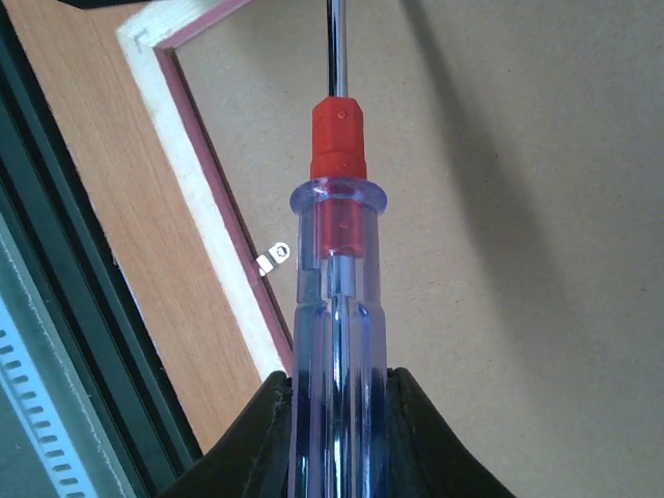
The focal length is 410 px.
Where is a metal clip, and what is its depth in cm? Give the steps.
Pixel: (277, 253)
Opposite edges: (259, 267), (287, 247)
Size in the image = sqrt((287 - 259)^2 + (267 - 247)^2) = 34 px
Actual size ≈ 1.6 cm
Depth = focal length * actual size / size in the image = 410 * 1.6 / 34 = 19.3 cm
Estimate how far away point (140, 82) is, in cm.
17.5
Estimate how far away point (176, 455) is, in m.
0.242
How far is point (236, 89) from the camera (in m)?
0.176
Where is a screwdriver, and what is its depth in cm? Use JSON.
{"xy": [339, 350], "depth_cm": 8.2}
